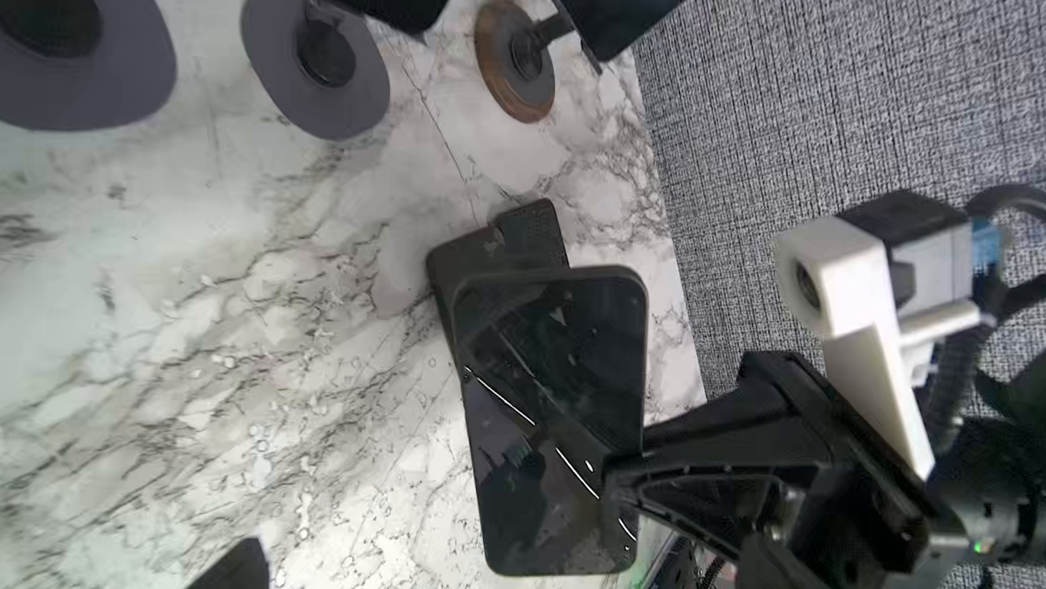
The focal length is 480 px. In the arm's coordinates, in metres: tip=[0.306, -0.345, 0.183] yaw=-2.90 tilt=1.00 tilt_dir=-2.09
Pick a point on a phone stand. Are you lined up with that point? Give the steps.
Phone stand: pixel (311, 48)
Spot straight below the gripper: (204, 472)
Offset right in the image ≈ 0.029 m
Offset up in the image ≈ 0.205 m
Image right, in the arm's axes = (cos(yaw), sin(yaw)) = (cos(-2.90), sin(-2.90)) = (-0.971, -0.239)
Image up, in the arm's axes = (-sin(yaw), cos(yaw)) = (0.239, -0.971)
Move = offset right * image right + offset up * image up = 0.029 * (-0.971, -0.239) + 0.205 * (0.239, -0.971) = (0.021, -0.206) m
Target = tip + move = (0.306, -0.345) + (0.021, -0.206) = (0.327, -0.551) m
Length of the move = sqrt(0.021^2 + (-0.206)^2) = 0.207 m
Lined up (within 0.02 m)? 0.207 >= 0.02, so no
